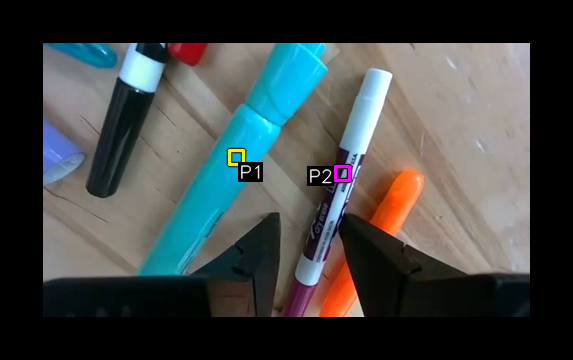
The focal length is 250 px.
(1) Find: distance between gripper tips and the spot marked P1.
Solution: 50 mm.
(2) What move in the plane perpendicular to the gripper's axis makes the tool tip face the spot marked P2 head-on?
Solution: 7 mm right, 28 mm up.
